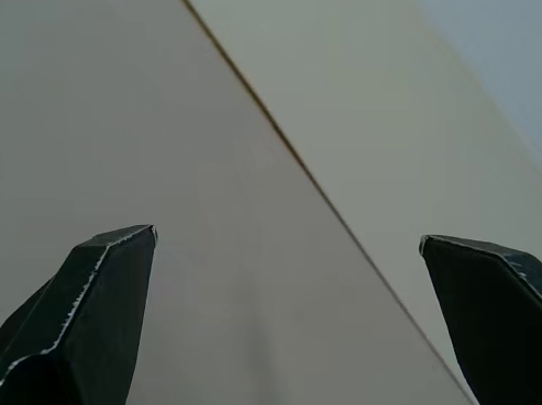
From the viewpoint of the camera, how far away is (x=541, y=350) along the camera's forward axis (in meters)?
0.063

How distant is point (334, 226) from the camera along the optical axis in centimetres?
30.0

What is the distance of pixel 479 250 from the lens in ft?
0.258

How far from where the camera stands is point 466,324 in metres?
0.082

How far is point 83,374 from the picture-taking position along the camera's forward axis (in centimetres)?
5.9

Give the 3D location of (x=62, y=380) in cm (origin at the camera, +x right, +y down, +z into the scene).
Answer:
(-2.8, 2.4, 5.6)

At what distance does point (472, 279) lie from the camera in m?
0.080

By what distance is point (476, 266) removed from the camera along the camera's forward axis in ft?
0.259

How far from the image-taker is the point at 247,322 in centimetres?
21.0

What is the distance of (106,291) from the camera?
6.8 centimetres

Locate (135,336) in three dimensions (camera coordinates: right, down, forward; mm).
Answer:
(-26, 26, 84)
